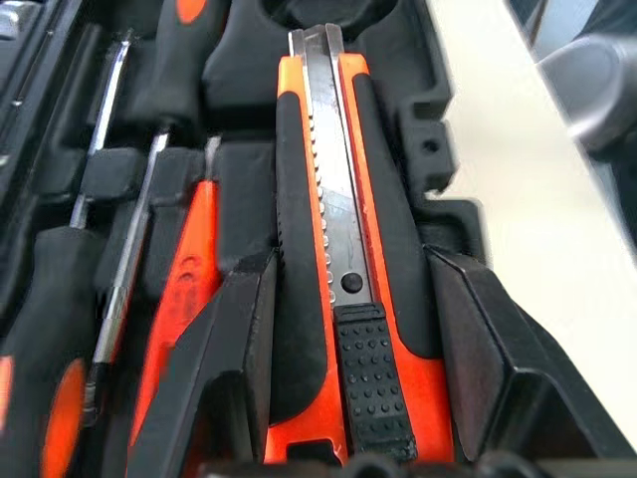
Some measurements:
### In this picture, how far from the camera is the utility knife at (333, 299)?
Looks like 9.9 centimetres.

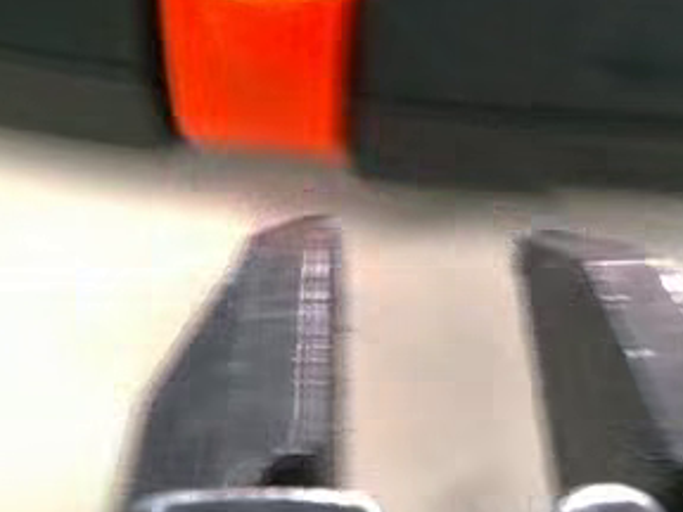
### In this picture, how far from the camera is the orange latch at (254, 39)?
Looks like 13.2 centimetres.

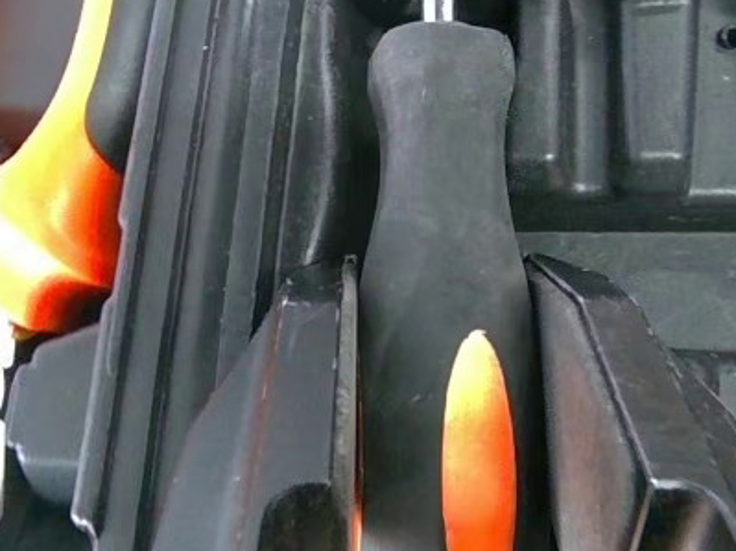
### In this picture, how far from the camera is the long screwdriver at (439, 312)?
Looks like 8.1 centimetres.

